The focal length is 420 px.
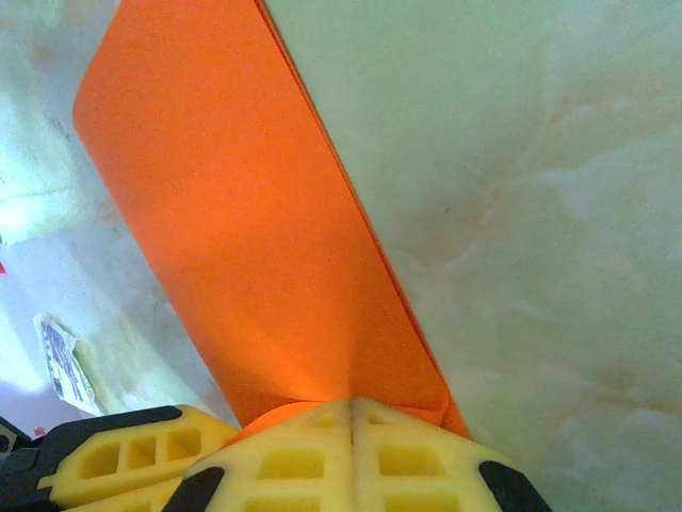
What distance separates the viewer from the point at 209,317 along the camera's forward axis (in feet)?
0.428

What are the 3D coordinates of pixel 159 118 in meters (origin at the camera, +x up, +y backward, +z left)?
(0.034, -0.103, 0.046)

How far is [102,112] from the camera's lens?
0.121 metres

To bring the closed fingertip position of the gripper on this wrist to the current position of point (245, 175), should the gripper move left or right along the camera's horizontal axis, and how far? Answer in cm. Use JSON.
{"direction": "left", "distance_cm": 2.3}

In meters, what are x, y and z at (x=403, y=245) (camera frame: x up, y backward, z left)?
(0.002, -0.068, -0.010)

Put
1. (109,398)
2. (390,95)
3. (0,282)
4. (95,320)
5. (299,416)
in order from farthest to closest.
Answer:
(0,282) > (109,398) > (95,320) > (299,416) > (390,95)

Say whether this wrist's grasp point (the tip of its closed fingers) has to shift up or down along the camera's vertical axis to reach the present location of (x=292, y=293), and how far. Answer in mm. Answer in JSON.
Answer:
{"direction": "up", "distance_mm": 28}

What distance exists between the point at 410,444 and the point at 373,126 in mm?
53

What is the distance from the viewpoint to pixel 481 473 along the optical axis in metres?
0.061

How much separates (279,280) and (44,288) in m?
0.358

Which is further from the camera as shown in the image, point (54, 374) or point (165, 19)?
point (54, 374)

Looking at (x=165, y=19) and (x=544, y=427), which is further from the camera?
(x=165, y=19)

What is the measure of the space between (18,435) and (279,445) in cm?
13.5

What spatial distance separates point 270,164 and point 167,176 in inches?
1.75

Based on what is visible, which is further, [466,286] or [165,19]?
[165,19]

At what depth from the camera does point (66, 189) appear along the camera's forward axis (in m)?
0.191

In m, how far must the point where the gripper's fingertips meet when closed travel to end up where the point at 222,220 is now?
0.056

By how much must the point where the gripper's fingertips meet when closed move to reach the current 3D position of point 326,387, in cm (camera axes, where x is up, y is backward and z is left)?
(0.5, -0.6, 0.6)

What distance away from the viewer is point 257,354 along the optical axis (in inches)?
4.60

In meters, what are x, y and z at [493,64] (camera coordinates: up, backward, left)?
(0.023, -0.048, -0.018)

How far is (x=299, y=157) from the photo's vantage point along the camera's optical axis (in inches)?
2.98

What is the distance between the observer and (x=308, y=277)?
0.286ft

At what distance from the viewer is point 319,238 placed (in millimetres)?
80

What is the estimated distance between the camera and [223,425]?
0.134 meters

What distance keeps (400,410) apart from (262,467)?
0.030m

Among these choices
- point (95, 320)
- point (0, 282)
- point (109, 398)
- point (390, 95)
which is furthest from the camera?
point (0, 282)

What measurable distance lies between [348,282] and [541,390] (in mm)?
37
